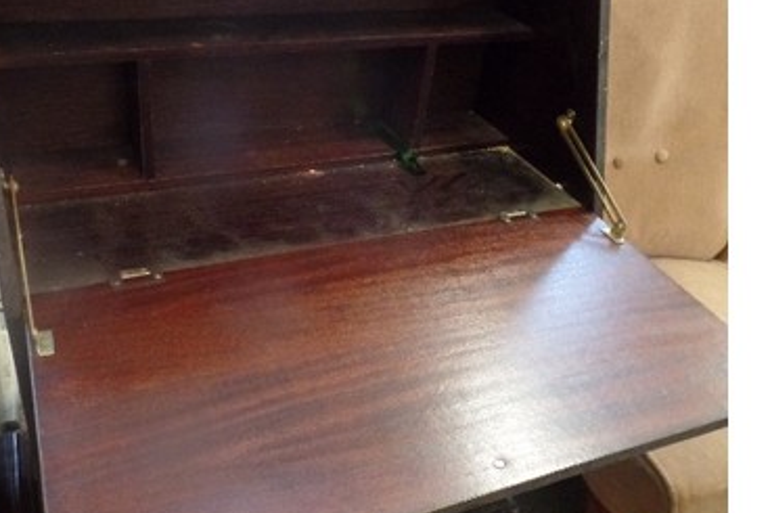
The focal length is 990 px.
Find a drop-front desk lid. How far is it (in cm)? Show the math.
Pixel: (348, 405)
Endpoints: (47, 480), (706, 310)
Size in pixels = √((706 − 47)² + (480 − 310)²) = 681 px
Physical size ≈ 65.5 cm
Distance from the camera = focal length × physical size / size in pixels = 990 × 65.5 / 681 = 95.2 cm
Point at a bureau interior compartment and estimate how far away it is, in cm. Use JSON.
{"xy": [273, 80], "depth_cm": 130.3}
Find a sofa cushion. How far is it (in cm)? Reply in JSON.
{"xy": [670, 105], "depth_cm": 157.0}
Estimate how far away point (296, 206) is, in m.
1.23
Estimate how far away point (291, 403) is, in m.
0.94
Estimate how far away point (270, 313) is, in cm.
104.3
